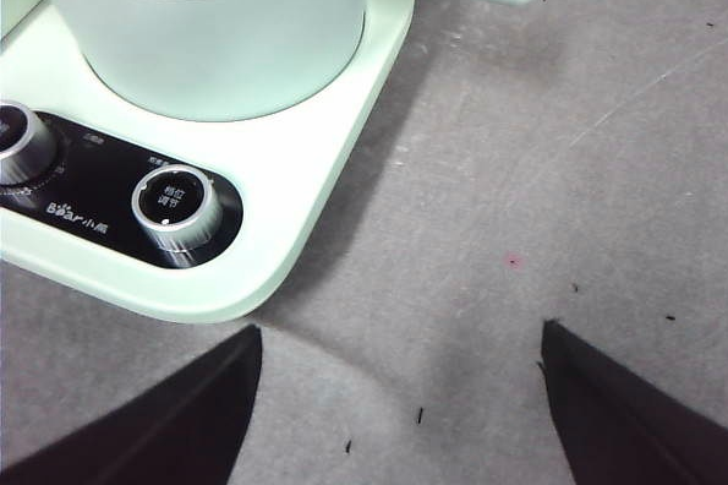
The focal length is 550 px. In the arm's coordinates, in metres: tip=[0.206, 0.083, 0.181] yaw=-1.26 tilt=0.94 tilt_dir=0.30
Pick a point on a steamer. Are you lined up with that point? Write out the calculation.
Steamer: pixel (233, 52)
Where the gripper would land if it went straight down: (395, 457)
Gap right in the picture ≈ -0.073 m
Gap up in the picture ≈ 0.143 m
Picture right, in the arm's axes = (cos(yaw), sin(yaw)) = (cos(-1.26), sin(-1.26)) = (0.306, -0.952)
Picture up, in the arm's axes = (-sin(yaw), cos(yaw)) = (0.952, 0.306)
Move = gap right × picture right + gap up × picture up = -0.073 × (0.306, -0.952) + 0.143 × (0.952, 0.306) = (0.114, 0.113) m
Target = tip + move = (0.206, 0.083) + (0.114, 0.113) = (0.320, 0.196) m
Length of the move = √(0.114² + 0.113²) = 0.161 m
Lined up (within 0.02 m)? 0.161 ≥ 0.02, so no
